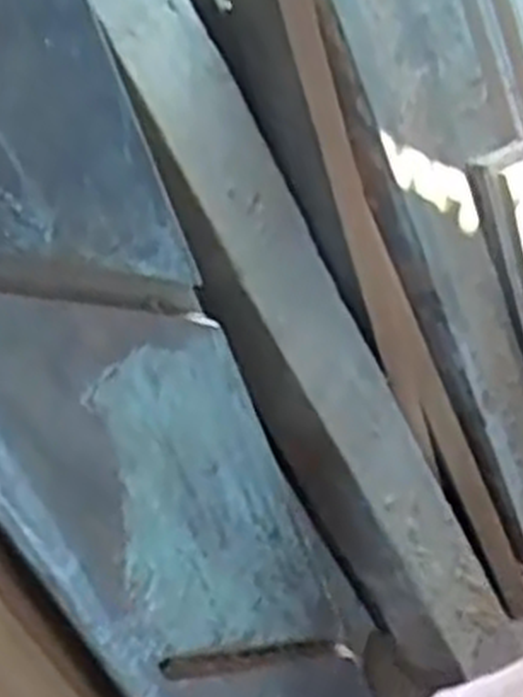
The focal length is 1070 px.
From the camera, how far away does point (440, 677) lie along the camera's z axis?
1.17 m

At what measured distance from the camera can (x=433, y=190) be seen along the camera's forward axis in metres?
1.14

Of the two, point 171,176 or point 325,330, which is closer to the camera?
point 171,176

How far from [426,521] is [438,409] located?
12.5cm

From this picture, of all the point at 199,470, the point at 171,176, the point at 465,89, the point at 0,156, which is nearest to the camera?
the point at 0,156

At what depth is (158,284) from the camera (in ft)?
2.32

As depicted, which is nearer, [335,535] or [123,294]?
[123,294]

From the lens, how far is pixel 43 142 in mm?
620

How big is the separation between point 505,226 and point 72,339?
67.6 cm

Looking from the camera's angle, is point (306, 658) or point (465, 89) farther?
point (465, 89)

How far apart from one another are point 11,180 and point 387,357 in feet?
1.83

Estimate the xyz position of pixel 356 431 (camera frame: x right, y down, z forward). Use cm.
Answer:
(9.3, 8.1, 104.6)

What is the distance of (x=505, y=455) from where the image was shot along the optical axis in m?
1.24

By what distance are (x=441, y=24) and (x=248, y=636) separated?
2.192 ft

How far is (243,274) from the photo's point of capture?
37.32 inches

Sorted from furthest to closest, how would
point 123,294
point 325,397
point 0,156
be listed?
point 325,397 → point 123,294 → point 0,156

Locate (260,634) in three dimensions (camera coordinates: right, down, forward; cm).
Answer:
(-0.1, 23.9, 88.9)

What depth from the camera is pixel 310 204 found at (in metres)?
1.00

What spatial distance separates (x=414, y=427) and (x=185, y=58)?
0.45 metres

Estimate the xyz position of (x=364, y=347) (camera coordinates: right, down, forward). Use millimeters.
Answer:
(103, -1, 1068)

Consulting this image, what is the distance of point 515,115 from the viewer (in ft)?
4.01

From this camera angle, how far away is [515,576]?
4.165ft

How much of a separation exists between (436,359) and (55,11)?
663mm
